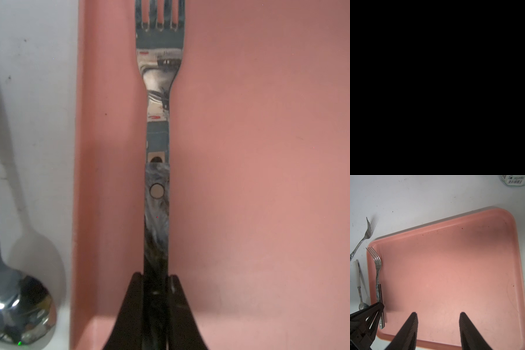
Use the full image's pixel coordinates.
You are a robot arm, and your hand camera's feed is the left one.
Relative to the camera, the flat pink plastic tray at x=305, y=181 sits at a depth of 11.0 cm.
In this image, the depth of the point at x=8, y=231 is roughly 10.3 cm.
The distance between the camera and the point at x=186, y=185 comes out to 10.6 cm.
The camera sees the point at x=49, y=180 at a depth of 10.3 cm.
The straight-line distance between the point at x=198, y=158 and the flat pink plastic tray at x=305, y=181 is 5.7 cm.
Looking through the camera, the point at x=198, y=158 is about 10.6 cm away.
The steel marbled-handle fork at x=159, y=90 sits 9.2 cm from the camera.
